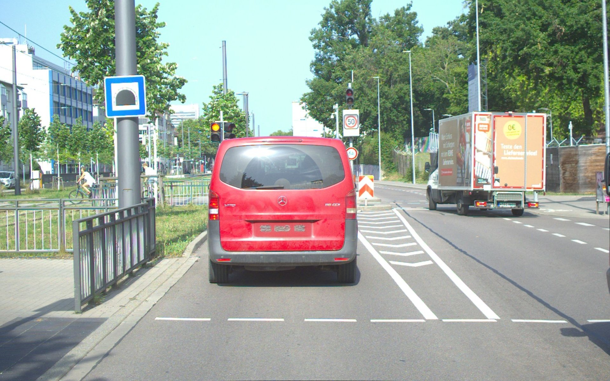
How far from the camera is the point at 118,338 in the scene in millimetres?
9575

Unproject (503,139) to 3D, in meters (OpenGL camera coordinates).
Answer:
(5.65, 1.33, -30.75)

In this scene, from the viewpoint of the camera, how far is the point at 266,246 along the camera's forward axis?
1271 cm

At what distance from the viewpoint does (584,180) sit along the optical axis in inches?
1791

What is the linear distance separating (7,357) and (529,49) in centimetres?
6516

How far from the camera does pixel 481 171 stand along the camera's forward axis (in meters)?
30.9

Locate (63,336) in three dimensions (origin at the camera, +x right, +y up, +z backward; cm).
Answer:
(-210, -130, -955)

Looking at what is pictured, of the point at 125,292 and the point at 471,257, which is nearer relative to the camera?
the point at 125,292

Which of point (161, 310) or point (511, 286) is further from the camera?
point (511, 286)

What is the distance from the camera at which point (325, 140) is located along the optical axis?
1286cm

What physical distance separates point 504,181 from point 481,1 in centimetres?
3980

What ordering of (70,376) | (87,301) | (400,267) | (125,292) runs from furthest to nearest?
(400,267) > (125,292) > (87,301) > (70,376)

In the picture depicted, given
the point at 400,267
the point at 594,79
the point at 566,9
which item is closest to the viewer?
the point at 400,267

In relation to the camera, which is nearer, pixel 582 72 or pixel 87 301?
pixel 87 301

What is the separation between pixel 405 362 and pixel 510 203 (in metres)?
23.4

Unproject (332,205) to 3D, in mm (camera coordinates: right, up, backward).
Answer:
(341, -220, -12704)

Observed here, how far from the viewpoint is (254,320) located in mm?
10721

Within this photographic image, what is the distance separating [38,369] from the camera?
7997mm

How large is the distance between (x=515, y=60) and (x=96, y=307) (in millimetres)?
59154

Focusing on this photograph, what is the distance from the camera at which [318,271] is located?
1360 centimetres

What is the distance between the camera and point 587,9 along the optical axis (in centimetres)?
6339

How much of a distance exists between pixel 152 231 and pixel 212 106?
39.9 m

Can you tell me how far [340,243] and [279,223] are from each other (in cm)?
76
